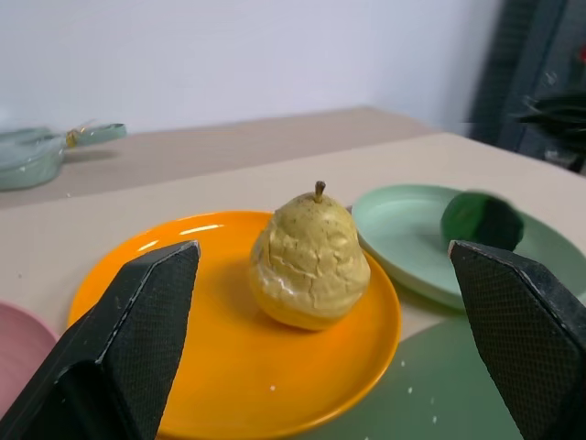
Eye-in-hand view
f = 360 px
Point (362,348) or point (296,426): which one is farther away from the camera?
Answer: point (362,348)
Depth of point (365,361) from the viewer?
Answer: 19.9 centimeters
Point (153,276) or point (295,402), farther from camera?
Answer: point (295,402)
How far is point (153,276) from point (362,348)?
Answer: 16.6 centimeters
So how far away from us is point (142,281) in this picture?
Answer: 6.9 centimeters
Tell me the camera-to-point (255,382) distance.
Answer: 19.0 centimeters
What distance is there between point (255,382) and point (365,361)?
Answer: 6.1 centimeters
